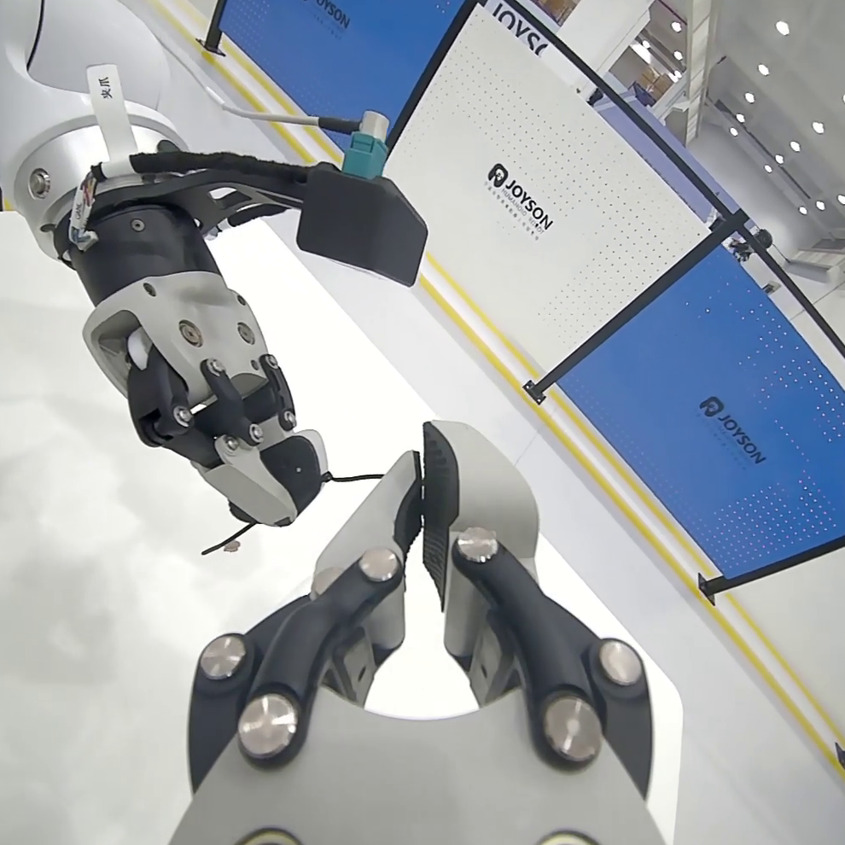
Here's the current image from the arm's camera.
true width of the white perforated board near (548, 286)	0.89 m.
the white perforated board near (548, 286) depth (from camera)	1.85 m.
